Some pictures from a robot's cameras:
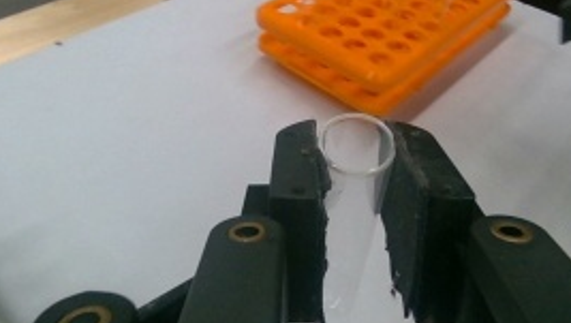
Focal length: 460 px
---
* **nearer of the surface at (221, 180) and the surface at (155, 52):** surface at (221, 180)
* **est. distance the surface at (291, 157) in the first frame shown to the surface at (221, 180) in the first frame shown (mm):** 203
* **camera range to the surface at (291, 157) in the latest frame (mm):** 93
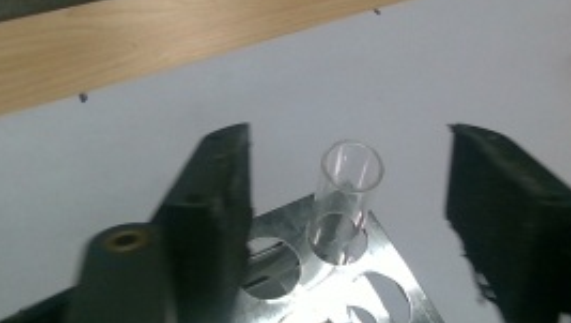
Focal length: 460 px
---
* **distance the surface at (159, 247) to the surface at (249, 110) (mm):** 191
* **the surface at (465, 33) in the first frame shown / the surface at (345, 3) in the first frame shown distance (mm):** 100
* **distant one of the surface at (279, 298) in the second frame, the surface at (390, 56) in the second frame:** surface at (390, 56) in the second frame
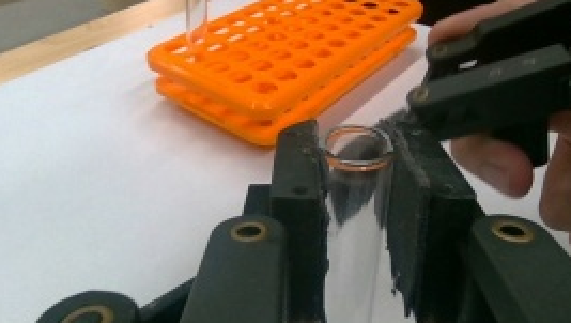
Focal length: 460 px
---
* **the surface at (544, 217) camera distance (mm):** 174
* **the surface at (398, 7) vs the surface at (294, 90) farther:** surface at (398, 7)
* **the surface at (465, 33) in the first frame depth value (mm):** 369
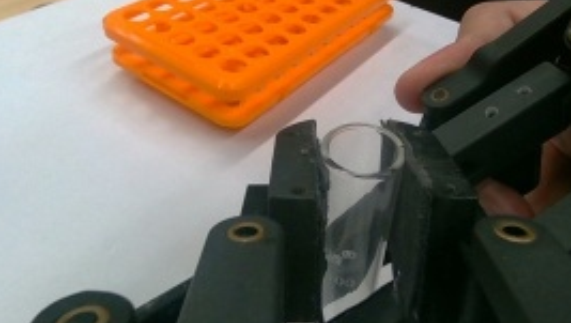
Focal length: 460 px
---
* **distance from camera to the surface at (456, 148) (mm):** 114
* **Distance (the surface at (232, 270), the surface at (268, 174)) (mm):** 228
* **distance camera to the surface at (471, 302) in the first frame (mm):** 76
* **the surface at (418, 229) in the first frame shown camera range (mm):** 80
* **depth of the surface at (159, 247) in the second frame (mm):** 72
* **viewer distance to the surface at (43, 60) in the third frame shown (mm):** 477
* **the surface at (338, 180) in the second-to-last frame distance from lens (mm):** 96
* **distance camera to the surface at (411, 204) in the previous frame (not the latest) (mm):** 84
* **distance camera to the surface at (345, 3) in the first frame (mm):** 373
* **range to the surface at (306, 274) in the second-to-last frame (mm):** 83
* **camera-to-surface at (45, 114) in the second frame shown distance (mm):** 243
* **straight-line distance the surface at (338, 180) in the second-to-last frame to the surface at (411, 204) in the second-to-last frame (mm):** 18
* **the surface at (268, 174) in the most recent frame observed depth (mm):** 293
